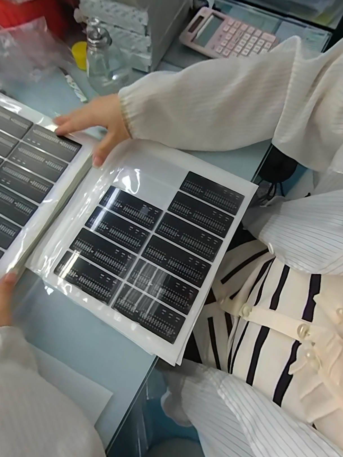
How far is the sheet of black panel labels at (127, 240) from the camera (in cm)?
32.0
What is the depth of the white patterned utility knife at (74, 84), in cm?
42.4
